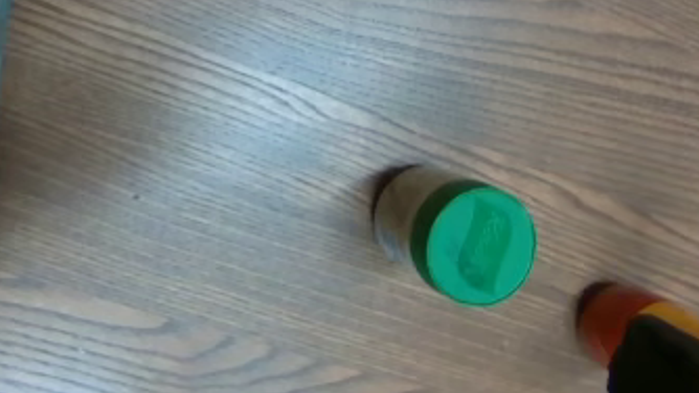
[INFO] max dimension of the green-lidded jar at <453, 224>: 9.8 centimeters
[INFO] the green-lidded jar at <453, 224> breadth: 5.9 centimeters
